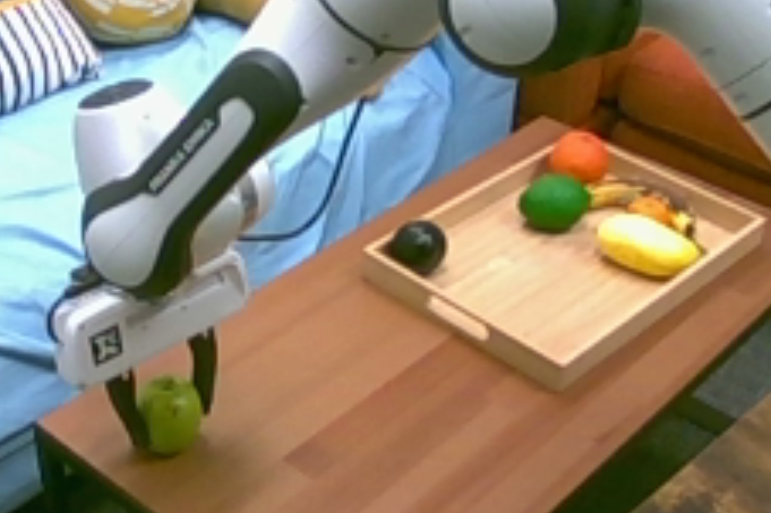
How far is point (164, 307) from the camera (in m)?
1.24
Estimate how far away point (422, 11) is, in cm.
91.9
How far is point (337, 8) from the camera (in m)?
0.93
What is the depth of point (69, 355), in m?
1.19
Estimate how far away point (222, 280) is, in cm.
127.6
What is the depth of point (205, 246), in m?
1.07
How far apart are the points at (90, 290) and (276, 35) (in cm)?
34.7
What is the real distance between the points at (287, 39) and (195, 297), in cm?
37.3
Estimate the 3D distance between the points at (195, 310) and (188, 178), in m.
0.28
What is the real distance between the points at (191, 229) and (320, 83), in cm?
15.6
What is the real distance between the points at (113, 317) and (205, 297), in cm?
10.1
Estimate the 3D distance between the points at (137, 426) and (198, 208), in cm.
33.3
